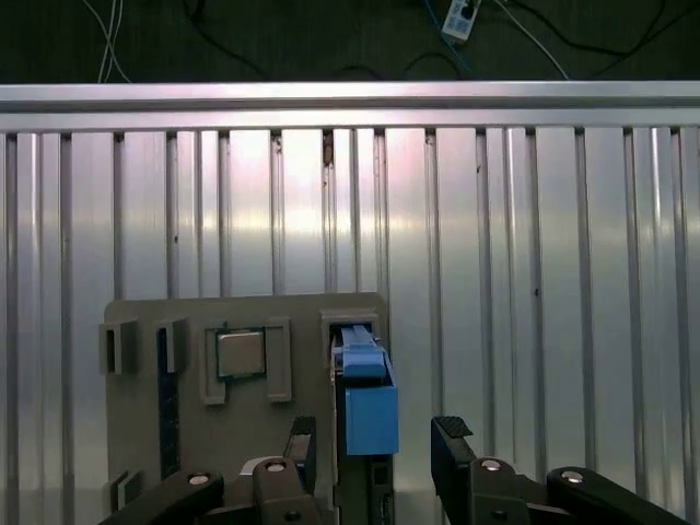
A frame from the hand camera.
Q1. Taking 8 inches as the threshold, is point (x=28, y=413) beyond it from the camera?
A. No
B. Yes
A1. B.

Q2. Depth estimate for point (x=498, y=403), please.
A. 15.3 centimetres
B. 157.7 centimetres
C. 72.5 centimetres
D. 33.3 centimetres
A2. D.

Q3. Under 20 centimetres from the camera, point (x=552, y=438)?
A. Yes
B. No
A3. B.

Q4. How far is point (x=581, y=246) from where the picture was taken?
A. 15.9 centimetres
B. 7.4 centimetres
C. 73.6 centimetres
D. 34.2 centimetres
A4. D.

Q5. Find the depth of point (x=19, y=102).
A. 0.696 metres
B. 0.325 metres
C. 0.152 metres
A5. B.

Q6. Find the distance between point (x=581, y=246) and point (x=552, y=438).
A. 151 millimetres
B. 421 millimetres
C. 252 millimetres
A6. A.

